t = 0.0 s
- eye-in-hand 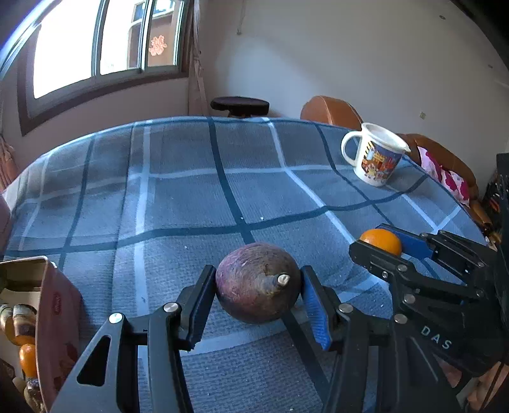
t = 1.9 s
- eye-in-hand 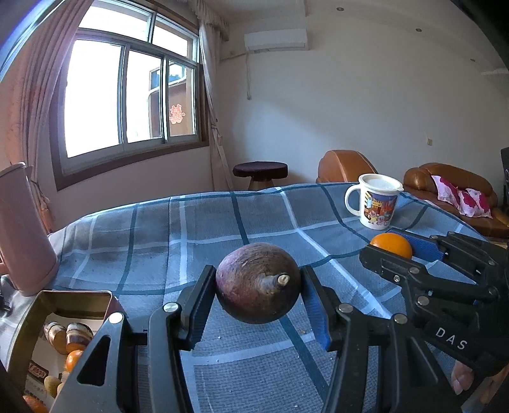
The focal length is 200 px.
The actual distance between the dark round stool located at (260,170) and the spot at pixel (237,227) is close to 174 cm.
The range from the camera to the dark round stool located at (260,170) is 201 cm.
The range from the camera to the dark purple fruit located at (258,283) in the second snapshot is 9 cm.
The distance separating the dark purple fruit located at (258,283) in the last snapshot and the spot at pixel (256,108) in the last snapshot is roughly 261 cm.
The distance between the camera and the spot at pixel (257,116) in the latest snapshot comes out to 229 cm.
